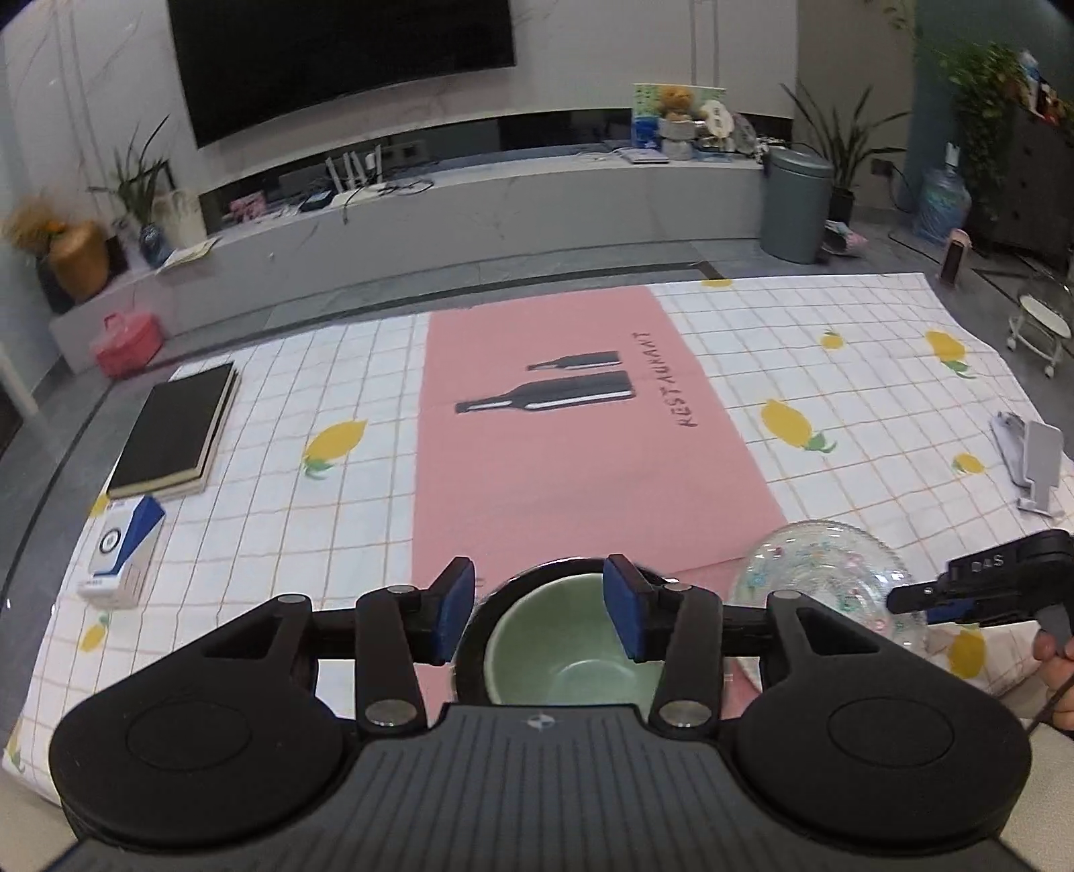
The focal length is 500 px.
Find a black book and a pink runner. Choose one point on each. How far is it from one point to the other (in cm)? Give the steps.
Black book: pixel (169, 452), depth: about 43.9 cm
Pink runner: pixel (602, 455), depth: about 42.4 cm
Offset across the image: about 45.6 cm
Depth offset = 43.9 - 42.4 = 1.5 cm
Straight-line distance = sqrt(offset across the image^2 + depth offset^2) = sqrt(45.6^2 + 1.5^2) = 45.6 cm
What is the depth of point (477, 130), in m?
1.56
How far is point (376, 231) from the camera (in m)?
1.52
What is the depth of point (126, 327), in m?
1.41
